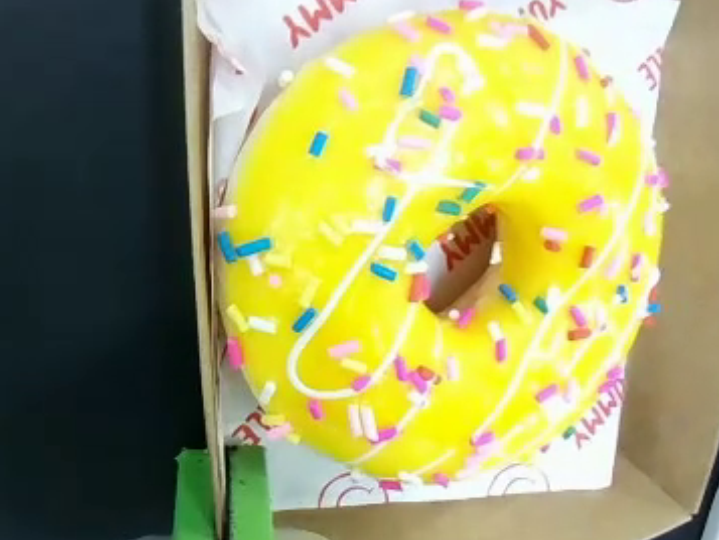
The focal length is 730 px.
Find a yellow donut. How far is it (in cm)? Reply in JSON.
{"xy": [438, 115], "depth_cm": 10.5}
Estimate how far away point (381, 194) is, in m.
0.106
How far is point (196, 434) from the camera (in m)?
0.159
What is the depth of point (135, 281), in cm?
14.9
